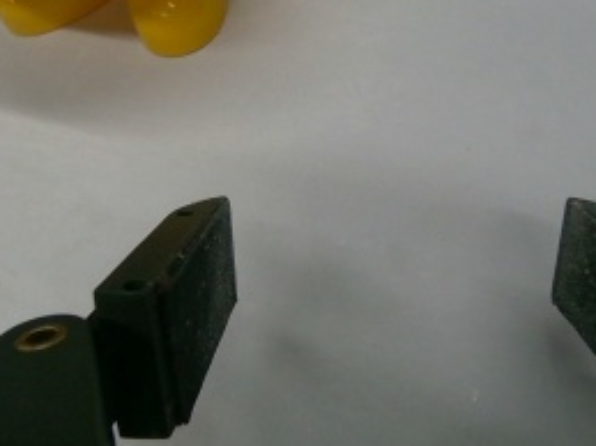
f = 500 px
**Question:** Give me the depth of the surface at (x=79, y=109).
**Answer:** 0.167 m

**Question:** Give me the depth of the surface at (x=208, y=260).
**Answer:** 0.088 m

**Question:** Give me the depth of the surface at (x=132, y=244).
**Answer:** 0.136 m

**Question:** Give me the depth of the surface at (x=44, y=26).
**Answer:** 0.189 m

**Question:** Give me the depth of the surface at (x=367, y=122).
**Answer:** 0.142 m

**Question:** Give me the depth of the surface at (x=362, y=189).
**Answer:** 0.131 m

